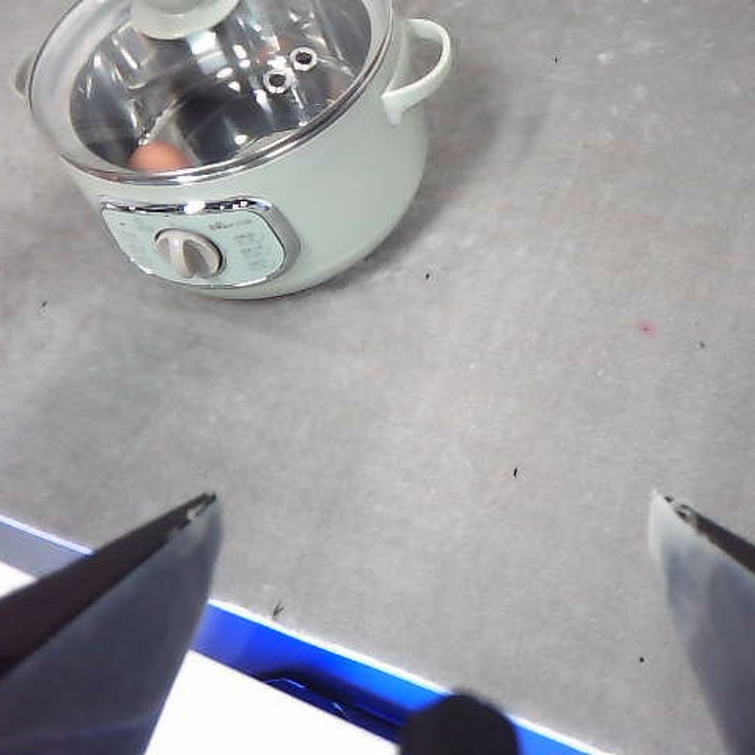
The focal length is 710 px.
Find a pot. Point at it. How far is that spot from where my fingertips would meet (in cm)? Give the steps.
Where the fingertips would meet: at (449, 512), depth ~ 13.4 cm
Pot: at (233, 93), depth ~ 53.5 cm
Ahead = object depth - fingertip depth = 53.5 - 13.4 = 40.1 cm
Right of the fingertips ~ -16.2 cm
Down from the fingertips ~ -23.8 cm
Total distance = sqrt(ahead**2 + right**2 + down**2) = sqrt(40.1**2 + (-16.2)**2 + (-23.8)**2) = 49.4 cm
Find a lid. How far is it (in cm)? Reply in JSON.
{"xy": [183, 103], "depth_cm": 52.2}
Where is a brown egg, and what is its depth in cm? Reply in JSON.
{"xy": [156, 156], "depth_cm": 50.1}
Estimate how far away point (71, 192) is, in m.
0.598
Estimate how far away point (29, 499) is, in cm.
46.7
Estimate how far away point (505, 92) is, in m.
0.587
